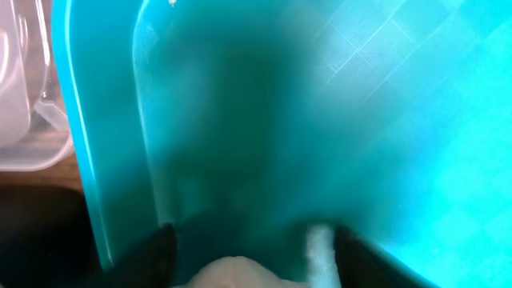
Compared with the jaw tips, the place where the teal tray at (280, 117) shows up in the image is higher.
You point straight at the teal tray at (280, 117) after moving 0.9 cm to the right and 4.1 cm up.
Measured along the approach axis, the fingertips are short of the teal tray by 1.4 cm.
